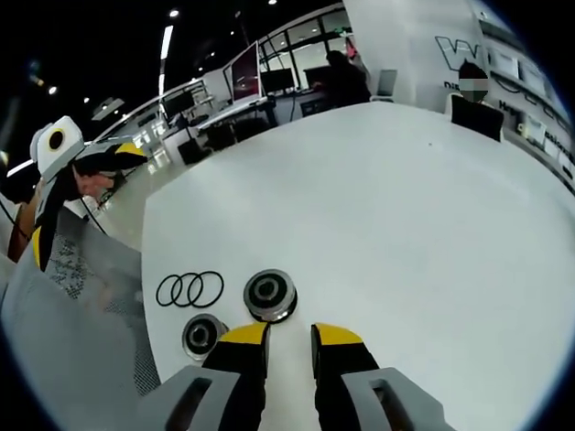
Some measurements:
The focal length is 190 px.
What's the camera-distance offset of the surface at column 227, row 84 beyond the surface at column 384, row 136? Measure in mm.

Approx. 4097 mm.

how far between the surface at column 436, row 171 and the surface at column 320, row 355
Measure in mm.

Approx. 325 mm.

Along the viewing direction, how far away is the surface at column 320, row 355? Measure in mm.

Approx. 65 mm.

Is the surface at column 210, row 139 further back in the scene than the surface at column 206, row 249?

Yes.

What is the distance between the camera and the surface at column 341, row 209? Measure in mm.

Approx. 224 mm.

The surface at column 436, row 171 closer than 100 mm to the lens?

No.

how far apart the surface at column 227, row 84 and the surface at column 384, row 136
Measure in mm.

Approx. 5817 mm.

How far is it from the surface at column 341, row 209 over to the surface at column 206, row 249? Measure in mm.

Approx. 173 mm.

